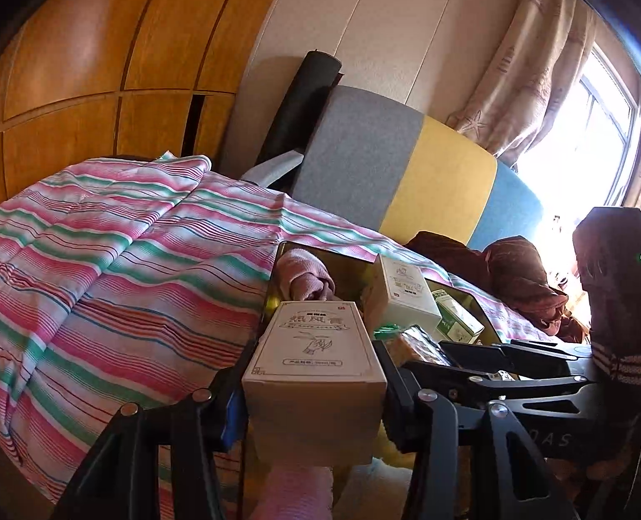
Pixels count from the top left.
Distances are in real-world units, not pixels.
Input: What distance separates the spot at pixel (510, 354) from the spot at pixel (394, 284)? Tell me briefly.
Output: Somewhere around 4.6 inches.
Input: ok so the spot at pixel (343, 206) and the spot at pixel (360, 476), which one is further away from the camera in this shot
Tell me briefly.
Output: The spot at pixel (343, 206) is the farther one.
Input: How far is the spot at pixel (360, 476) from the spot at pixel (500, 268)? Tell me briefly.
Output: My estimate is 23.5 inches.
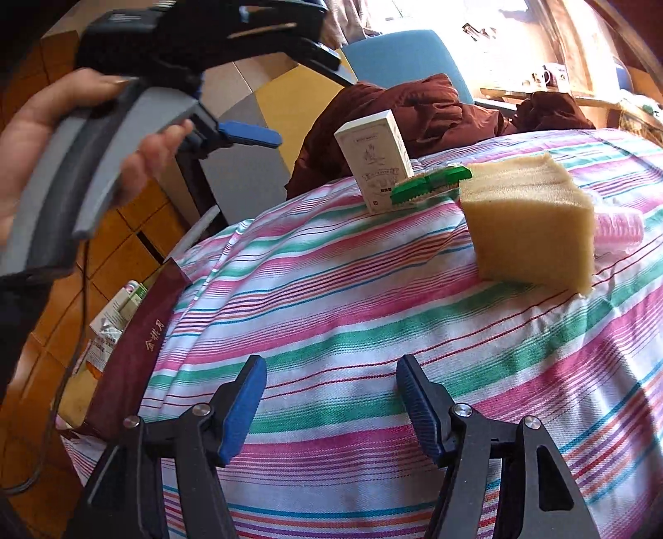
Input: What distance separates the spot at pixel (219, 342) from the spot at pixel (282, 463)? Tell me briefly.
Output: Somewhere around 5.0 inches.
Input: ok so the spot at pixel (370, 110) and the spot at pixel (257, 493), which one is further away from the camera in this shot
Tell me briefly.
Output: The spot at pixel (370, 110) is the farther one.
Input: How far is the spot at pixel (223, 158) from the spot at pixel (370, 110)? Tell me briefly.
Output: My estimate is 33.5 inches.
